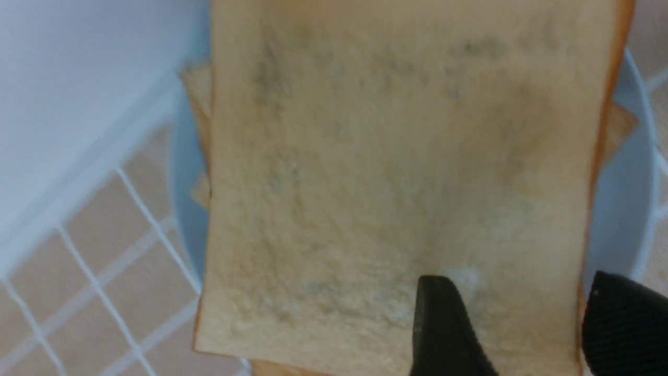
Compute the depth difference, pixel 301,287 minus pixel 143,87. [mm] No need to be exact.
-101

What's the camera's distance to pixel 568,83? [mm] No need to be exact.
131

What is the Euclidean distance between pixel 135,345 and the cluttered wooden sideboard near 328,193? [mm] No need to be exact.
not in frame

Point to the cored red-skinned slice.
not found

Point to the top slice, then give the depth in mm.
396,157, 140mm

